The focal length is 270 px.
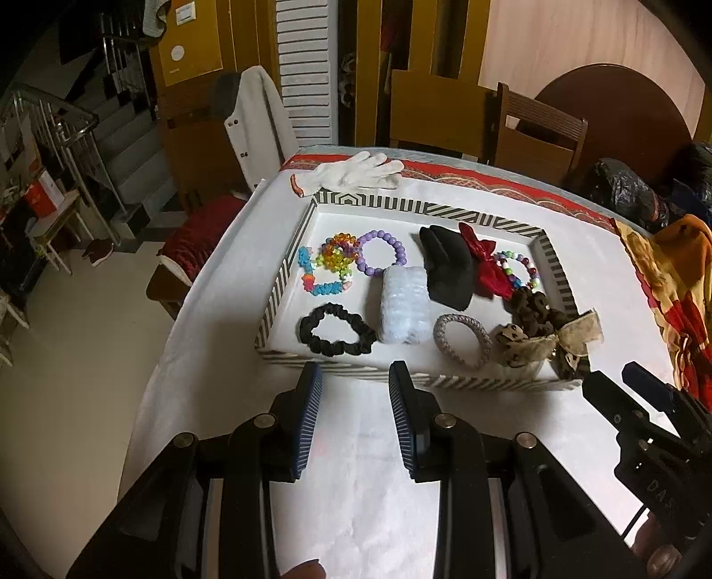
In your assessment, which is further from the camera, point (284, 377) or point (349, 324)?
point (349, 324)

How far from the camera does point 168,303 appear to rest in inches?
30.33

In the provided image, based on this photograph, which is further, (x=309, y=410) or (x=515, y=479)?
(x=309, y=410)

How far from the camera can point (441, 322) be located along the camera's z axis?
0.883 feet

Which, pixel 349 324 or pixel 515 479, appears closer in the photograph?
pixel 515 479

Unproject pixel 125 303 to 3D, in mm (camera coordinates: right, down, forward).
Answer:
(-1348, 28, 1168)

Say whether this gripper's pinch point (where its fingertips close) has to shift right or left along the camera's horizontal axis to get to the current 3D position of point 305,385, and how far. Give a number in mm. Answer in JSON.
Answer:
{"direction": "left", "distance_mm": 19}

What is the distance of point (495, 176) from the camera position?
0.47m

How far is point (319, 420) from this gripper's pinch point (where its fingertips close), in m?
0.11

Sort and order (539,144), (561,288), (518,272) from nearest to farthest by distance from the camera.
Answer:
(561,288), (518,272), (539,144)

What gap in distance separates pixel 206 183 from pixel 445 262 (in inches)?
37.97

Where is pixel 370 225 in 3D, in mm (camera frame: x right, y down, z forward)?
(17, -98, 353)

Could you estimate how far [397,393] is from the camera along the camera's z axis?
0.10 metres

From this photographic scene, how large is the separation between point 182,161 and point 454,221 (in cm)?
96.0

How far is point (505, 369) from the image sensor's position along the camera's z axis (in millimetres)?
239

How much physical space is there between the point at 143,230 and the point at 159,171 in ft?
2.05

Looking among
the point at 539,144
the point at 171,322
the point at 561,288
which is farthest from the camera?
the point at 171,322

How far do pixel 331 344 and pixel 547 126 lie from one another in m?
1.00

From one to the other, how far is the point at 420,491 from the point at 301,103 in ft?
3.68

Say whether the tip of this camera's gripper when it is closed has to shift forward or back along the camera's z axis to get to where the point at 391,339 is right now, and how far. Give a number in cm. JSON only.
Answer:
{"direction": "forward", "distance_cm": 10.6}

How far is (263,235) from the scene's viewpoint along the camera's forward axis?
346 mm

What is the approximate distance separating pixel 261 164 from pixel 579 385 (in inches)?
38.61

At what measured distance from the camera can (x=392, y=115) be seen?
783mm

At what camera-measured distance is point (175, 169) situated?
0.79 m

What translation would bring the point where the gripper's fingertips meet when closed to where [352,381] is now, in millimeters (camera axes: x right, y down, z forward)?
(-4, 39, 106)

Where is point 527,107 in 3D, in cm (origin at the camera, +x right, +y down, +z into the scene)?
(55.4, -62.2, 59.3)

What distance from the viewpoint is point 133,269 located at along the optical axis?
4.312ft
